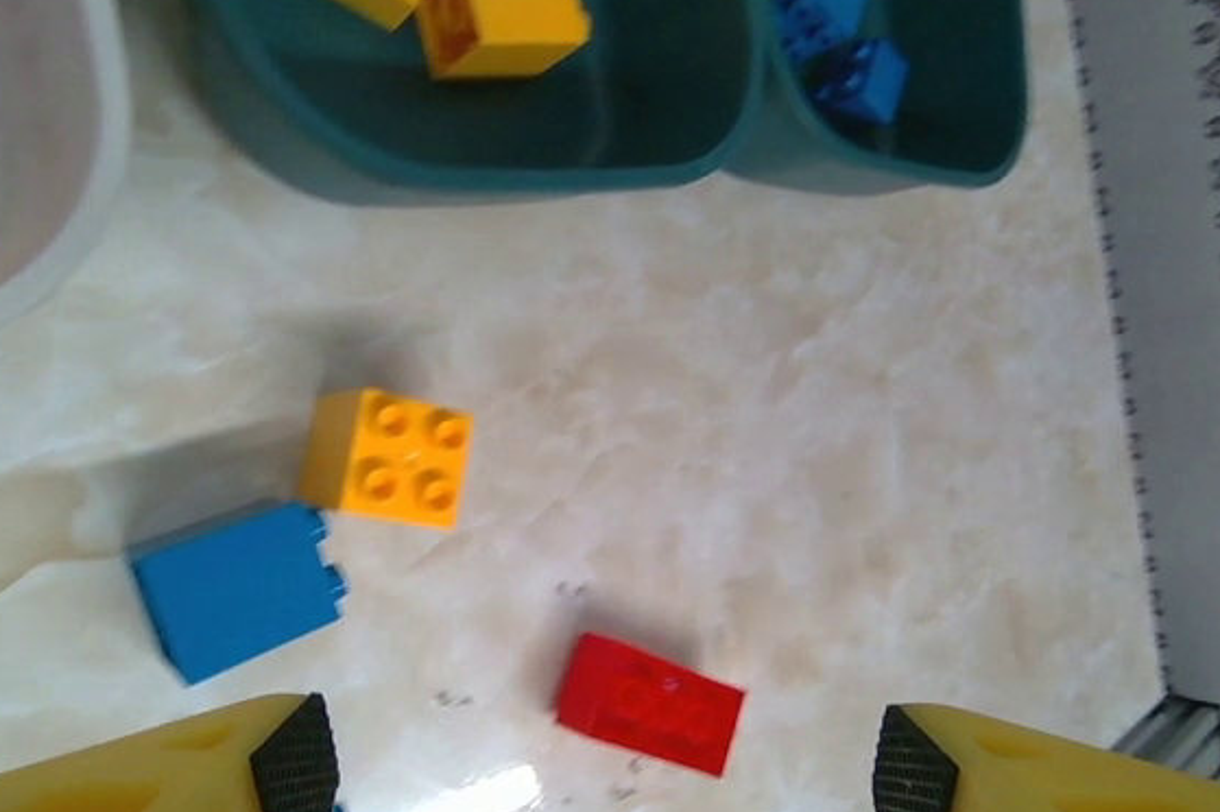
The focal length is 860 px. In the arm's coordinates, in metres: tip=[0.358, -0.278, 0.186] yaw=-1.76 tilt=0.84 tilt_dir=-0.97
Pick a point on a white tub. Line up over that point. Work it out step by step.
White tub: at (3, 94)
Spot straight below the gripper: (246, 617)
Gap right in the picture ≈ -0.054 m
Gap up in the picture ≈ 0.123 m
Picture right, in the arm's axes = (cos(yaw), sin(yaw)) = (cos(-1.76), sin(-1.76)) = (-0.188, -0.982)
Picture up, in the arm's axes = (-sin(yaw), cos(yaw)) = (0.982, -0.188)
Move = gap right × picture right + gap up × picture up = -0.054 × (-0.188, -0.982) + 0.123 × (0.982, -0.188) = (0.131, 0.030) m
Target = tip + move = (0.358, -0.278) + (0.131, 0.030) = (0.489, -0.248) m
Length of the move = √(0.131² + 0.030²) = 0.134 m
Lined up already (within 0.02 m)? 0.134 ≥ 0.02, so no
